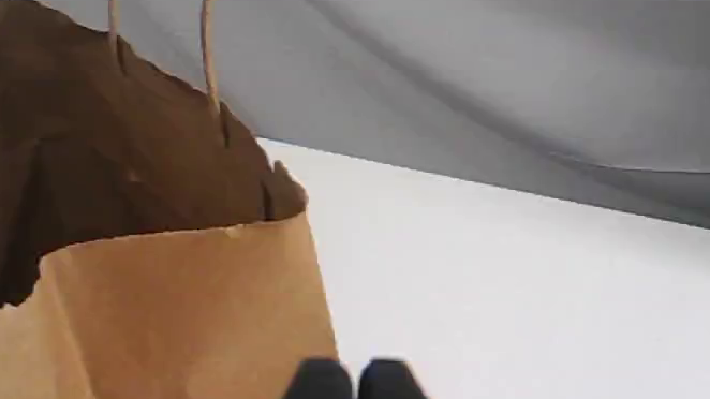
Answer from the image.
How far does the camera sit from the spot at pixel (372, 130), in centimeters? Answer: roughly 124.1 centimeters
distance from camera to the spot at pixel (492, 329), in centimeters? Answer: roughly 58.0 centimeters
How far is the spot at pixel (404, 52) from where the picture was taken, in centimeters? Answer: roughly 115.9 centimeters
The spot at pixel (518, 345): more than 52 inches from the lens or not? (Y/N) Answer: N
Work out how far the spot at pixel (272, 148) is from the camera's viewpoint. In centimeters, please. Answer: roughly 75.4 centimeters
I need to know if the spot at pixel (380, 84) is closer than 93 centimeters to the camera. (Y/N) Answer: N
